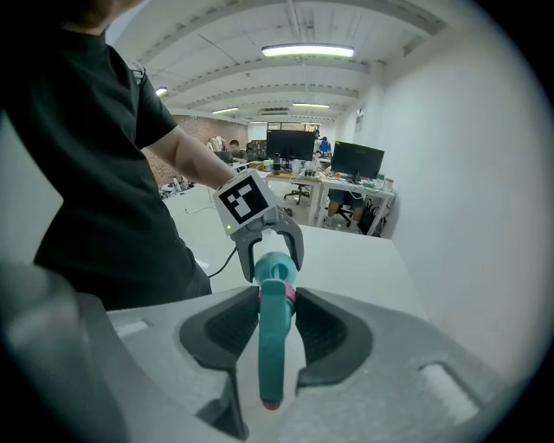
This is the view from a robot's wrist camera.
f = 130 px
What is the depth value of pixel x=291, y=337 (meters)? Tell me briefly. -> From the lens, pixel x=291, y=337 is about 0.248 meters away.
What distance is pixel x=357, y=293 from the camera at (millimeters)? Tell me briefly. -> In this image, the depth of pixel x=357, y=293 is roughly 333 millimeters.
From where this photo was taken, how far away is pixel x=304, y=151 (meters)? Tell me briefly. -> Looking through the camera, pixel x=304, y=151 is about 1.401 meters away.
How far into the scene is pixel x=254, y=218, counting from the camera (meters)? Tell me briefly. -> The distance between the lens and pixel x=254, y=218 is 0.179 meters.
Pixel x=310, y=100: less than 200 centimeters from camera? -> Nope
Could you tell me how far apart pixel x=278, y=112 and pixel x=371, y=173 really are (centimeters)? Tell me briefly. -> The distance separating pixel x=278, y=112 and pixel x=371, y=173 is roughly 531.5 centimeters.
